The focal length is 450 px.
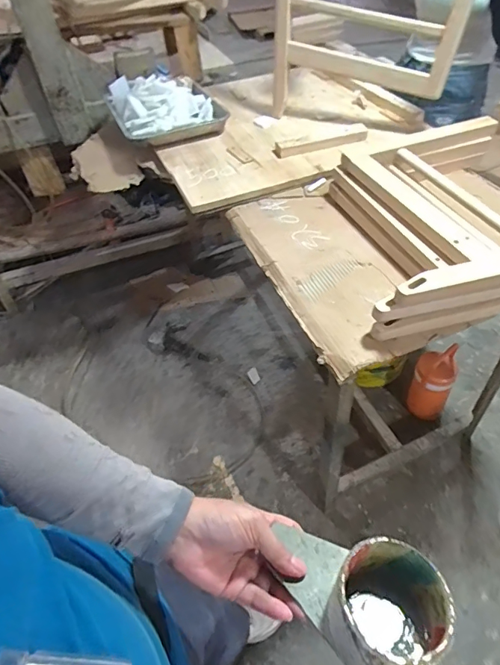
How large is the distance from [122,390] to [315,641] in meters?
1.00

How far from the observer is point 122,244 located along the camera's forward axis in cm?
192.2

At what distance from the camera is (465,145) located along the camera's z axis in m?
1.03

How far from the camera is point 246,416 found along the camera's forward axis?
5.233ft

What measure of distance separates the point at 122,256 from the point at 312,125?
105.8 cm

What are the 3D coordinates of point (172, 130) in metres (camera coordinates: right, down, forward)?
(-0.212, -0.552, 1.194)

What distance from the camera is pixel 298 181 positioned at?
3.480 ft

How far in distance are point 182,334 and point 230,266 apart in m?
0.47

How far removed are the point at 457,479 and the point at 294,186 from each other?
1.01m

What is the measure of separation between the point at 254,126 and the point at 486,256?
31.32 inches

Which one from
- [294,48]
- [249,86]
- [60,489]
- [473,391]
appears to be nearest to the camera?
[60,489]

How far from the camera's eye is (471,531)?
49.66 inches

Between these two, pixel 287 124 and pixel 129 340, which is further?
pixel 129 340

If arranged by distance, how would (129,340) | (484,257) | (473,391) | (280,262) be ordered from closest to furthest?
(484,257) < (280,262) < (473,391) < (129,340)

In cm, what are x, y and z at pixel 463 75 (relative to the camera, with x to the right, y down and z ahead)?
(60.6, -73.4, 119.8)

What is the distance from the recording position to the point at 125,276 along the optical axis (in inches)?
78.74

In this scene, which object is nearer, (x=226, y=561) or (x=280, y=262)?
(x=226, y=561)

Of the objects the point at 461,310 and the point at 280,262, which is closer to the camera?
the point at 461,310

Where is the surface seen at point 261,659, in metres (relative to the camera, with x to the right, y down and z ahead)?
(0.031, 0.781, 1.138)

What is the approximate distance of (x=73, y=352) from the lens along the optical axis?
1.82 meters

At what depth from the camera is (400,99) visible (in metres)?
1.21

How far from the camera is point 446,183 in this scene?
100.4 cm

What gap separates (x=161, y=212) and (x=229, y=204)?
3.489 feet
